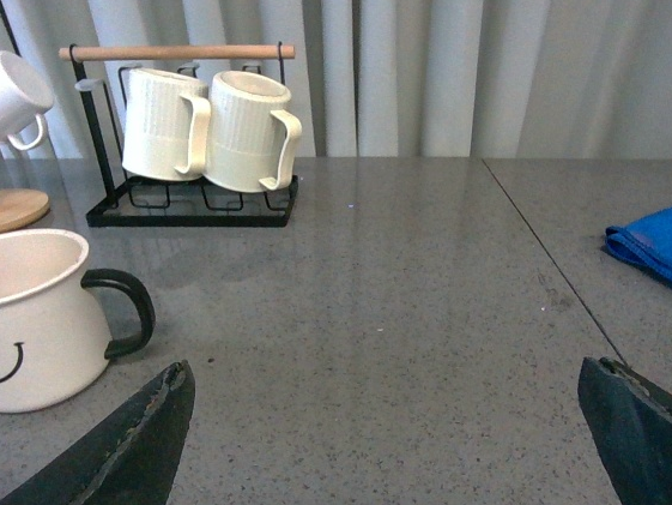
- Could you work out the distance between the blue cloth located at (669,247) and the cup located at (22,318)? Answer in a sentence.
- I get 0.495 m.
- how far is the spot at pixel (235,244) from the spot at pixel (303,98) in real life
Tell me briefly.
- Approximately 0.305 m.
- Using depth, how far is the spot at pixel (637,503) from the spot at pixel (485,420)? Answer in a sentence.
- I'd say 0.209 m.
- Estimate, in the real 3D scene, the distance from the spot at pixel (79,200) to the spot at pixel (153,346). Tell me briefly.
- Roughly 0.332 m.
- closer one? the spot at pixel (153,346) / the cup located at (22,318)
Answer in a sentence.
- The cup located at (22,318) sits closer.
